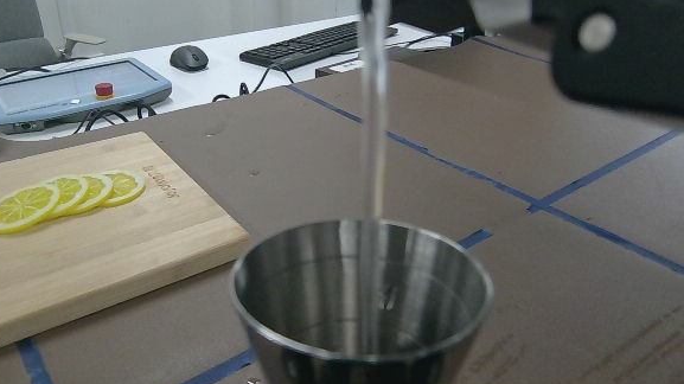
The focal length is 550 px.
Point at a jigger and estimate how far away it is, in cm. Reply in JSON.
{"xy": [306, 294], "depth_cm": 12.9}
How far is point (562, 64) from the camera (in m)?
0.071
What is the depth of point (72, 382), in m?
0.307
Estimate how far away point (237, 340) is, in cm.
33.5
